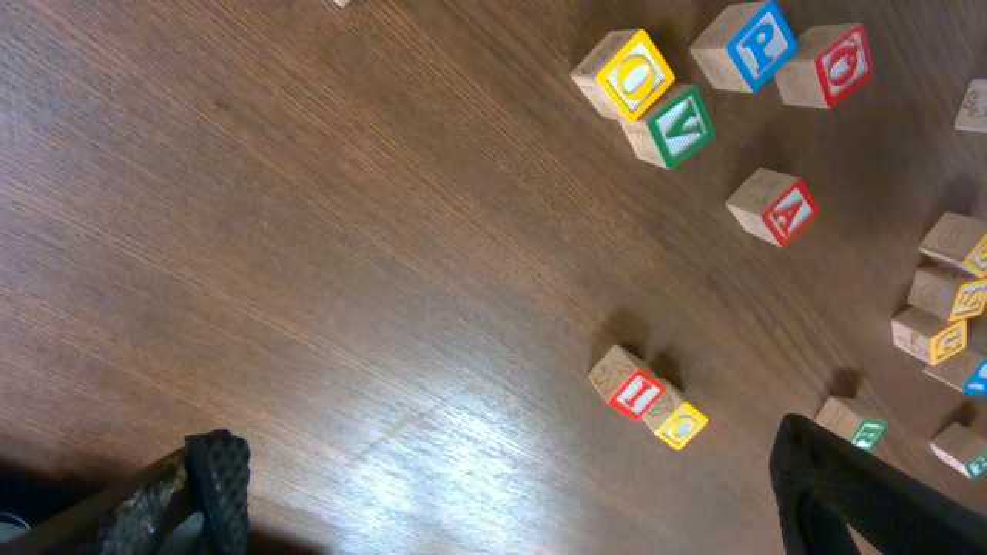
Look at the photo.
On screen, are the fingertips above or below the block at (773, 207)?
Below
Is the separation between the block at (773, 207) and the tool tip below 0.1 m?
No
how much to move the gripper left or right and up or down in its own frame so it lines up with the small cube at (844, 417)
Right 0.277 m, down 0.199 m
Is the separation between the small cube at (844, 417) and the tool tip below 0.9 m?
Yes
